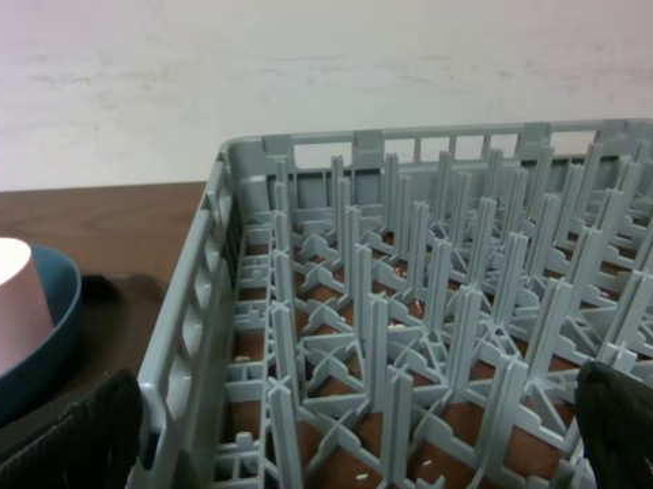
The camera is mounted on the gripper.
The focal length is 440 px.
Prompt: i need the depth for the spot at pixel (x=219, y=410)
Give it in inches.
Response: 10.6 inches.

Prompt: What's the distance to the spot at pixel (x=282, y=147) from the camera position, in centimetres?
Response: 45.8 centimetres.

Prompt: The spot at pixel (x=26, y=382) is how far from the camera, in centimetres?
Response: 27.9 centimetres.

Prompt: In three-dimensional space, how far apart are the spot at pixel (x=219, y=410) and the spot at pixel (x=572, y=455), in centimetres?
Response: 20.4 centimetres.

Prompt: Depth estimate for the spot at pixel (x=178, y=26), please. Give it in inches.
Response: 20.2 inches.

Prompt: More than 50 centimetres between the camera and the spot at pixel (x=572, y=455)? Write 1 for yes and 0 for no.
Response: 0

